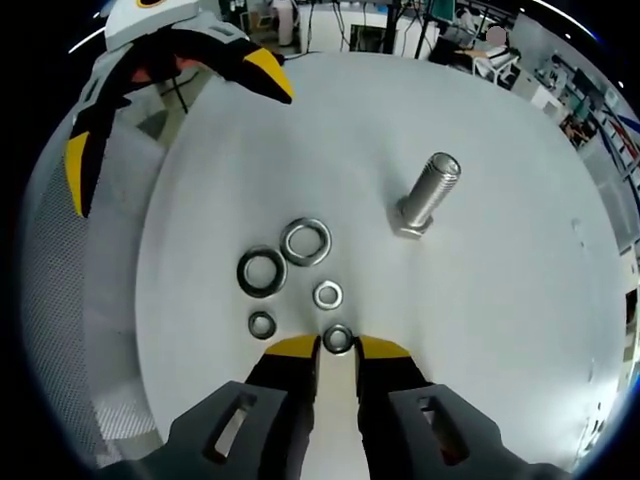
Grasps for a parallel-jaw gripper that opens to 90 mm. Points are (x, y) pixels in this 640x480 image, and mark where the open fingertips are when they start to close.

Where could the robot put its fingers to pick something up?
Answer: [[396, 182], [452, 214]]

